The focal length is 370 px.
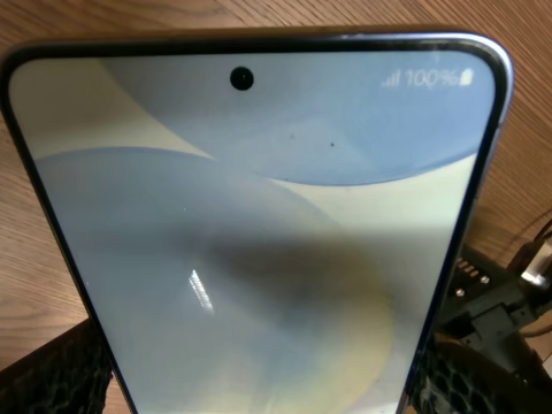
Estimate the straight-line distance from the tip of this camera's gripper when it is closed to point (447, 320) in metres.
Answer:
0.239

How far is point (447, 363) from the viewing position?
0.080 m

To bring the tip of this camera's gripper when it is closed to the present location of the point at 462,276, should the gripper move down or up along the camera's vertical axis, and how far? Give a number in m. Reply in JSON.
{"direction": "down", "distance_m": 0.028}

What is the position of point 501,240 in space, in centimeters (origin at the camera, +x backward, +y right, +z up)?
(-42.7, 25.6, -3.9)

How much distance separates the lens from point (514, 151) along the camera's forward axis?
38.0 cm

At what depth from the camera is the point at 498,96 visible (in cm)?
5.3

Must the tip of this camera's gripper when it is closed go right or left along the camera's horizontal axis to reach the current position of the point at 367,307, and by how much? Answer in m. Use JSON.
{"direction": "right", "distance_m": 0.021}

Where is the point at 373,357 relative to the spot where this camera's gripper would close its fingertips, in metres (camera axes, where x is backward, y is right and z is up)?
(0.011, 0.025, 0.000)

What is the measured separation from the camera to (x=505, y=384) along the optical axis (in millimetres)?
64

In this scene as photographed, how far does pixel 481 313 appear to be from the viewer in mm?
282

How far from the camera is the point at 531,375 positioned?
0.288 m

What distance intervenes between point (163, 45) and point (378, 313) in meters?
0.062

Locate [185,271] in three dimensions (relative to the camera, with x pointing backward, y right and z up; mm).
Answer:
(-73, -18, -13)

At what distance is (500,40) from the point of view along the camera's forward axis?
32.5 centimetres

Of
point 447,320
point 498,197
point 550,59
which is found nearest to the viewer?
point 447,320

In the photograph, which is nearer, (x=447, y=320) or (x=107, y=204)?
(x=107, y=204)

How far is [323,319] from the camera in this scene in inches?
3.05

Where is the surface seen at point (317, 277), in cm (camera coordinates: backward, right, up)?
(-7.1, 0.8, -1.3)

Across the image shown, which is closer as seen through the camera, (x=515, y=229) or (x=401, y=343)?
(x=401, y=343)

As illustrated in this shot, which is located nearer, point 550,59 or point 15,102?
point 15,102

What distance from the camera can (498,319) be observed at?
0.282 metres

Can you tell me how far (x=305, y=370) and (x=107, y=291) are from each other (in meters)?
0.048

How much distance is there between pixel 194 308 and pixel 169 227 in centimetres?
2.1

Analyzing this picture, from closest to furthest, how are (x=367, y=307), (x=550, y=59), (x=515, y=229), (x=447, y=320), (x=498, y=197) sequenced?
(x=367, y=307) < (x=447, y=320) < (x=550, y=59) < (x=498, y=197) < (x=515, y=229)

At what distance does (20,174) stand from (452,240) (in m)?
0.296

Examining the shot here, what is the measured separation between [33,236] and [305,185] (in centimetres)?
29.9

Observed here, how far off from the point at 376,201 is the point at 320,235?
1.1 centimetres
